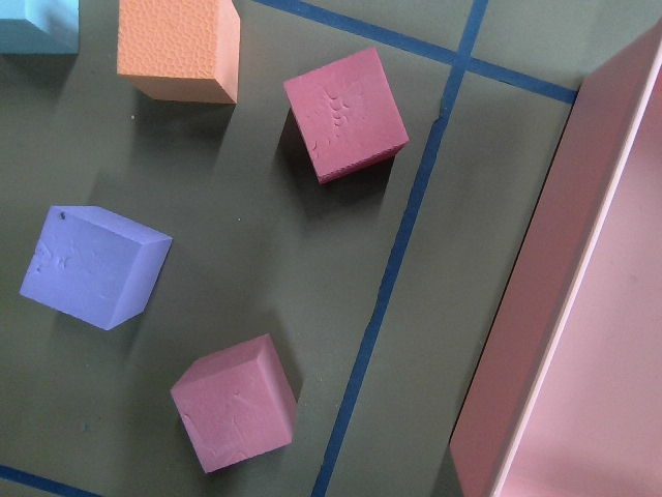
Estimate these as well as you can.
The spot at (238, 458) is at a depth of 30.4 cm.
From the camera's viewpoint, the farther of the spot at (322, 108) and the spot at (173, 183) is the spot at (173, 183).
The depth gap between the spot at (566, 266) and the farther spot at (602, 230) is 8.1 cm.
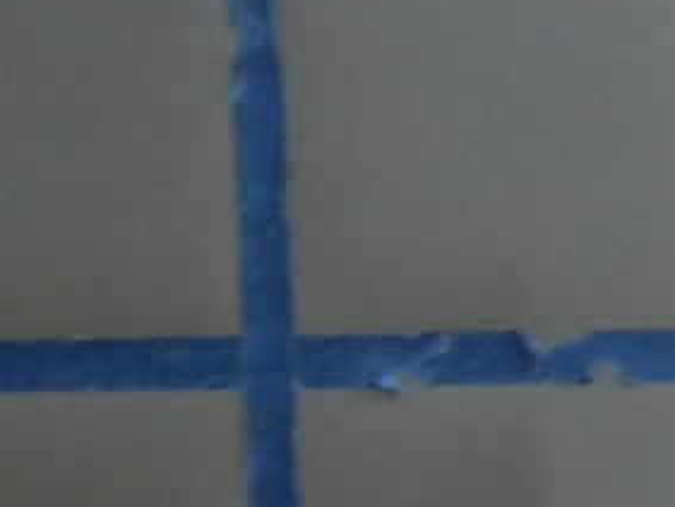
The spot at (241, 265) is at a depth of 21.3 cm.
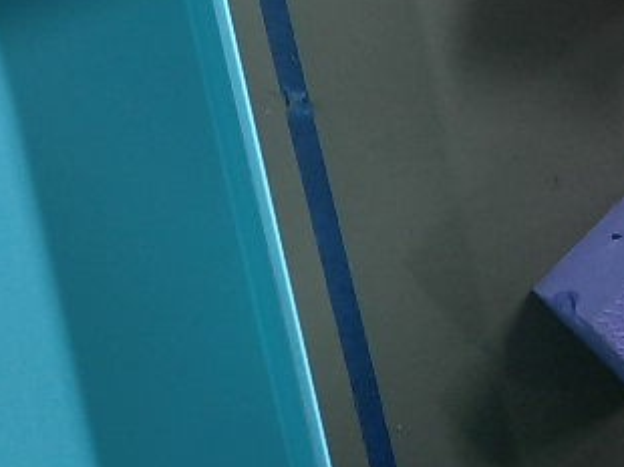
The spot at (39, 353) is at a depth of 35.9 cm.
